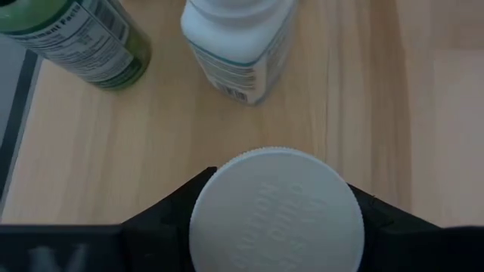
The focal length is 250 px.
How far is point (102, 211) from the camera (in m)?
0.146
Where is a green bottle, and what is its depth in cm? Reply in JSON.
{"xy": [76, 38], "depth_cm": 10.8}
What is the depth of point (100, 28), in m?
0.115
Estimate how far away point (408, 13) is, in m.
0.197
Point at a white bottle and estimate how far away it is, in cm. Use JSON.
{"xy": [238, 45], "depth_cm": 8.8}
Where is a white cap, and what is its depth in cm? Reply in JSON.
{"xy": [226, 181], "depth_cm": 6.3}
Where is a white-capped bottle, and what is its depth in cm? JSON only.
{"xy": [276, 215], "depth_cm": 6.3}
